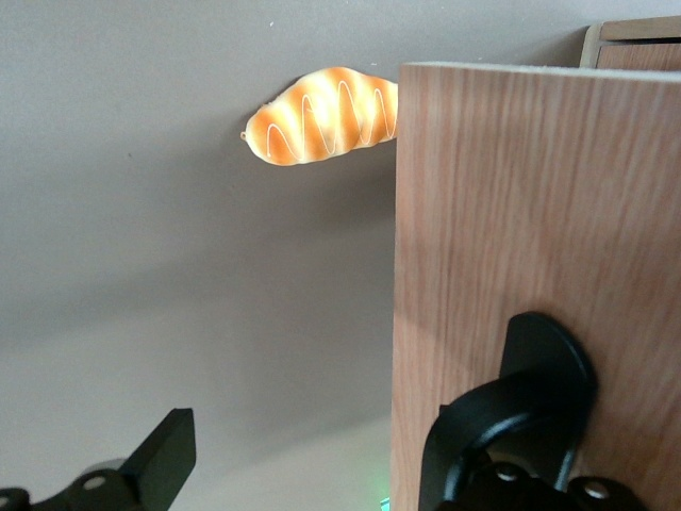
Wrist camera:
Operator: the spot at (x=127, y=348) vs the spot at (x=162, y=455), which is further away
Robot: The spot at (x=127, y=348)
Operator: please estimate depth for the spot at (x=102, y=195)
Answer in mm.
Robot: Approximately 299 mm
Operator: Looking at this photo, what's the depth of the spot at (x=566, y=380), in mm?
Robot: Approximately 115 mm
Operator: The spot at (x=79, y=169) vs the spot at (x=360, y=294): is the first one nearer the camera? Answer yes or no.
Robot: Yes
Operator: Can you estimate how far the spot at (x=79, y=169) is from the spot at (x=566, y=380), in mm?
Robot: Approximately 317 mm
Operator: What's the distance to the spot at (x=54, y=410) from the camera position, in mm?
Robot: Approximately 359 mm
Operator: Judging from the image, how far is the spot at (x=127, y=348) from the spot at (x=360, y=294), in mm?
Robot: Approximately 216 mm
